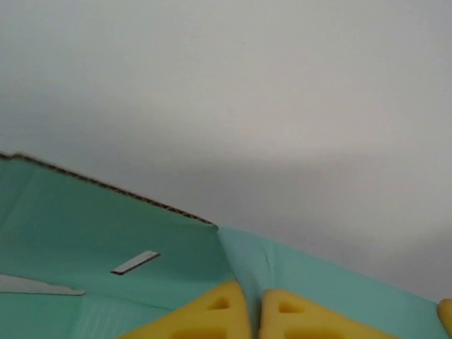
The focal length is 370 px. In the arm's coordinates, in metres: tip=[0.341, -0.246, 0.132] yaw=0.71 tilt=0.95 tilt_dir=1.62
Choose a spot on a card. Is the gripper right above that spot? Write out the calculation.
Card: pixel (71, 254)
Spot straight below the gripper: (116, 284)
Offset right in the picture: about -0.021 m
Offset up in the picture: about 0.014 m
Picture right, in the arm's axes = (cos(yaw), sin(yaw)) = (cos(0.71), sin(0.71)) = (0.758, 0.652)
Picture up, in the arm's axes = (-sin(yaw), cos(yaw)) = (-0.652, 0.758)
Move = offset right * picture right + offset up * picture up = -0.021 * (0.758, 0.652) + 0.014 * (-0.652, 0.758) = (-0.025, -0.003) m
New position = tip + move = (0.341, -0.246) + (-0.025, -0.003) = (0.316, -0.249) m
Distance to move = sqrt((-0.025)^2 + (-0.003)^2) = 0.025 m
Lined up (within 0.02 m)? 0.025 >= 0.02, so no
